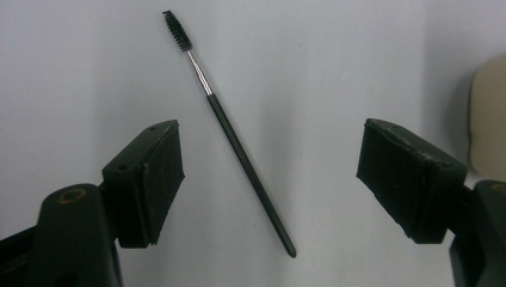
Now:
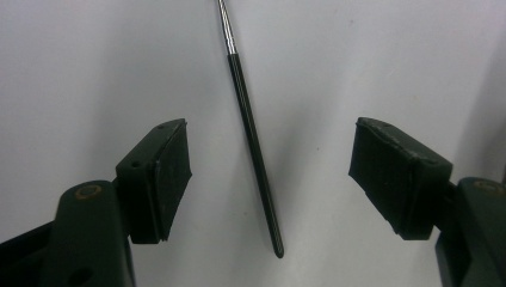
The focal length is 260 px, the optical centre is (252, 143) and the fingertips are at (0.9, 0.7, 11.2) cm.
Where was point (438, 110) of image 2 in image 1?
[394, 98]
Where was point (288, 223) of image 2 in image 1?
[293, 225]
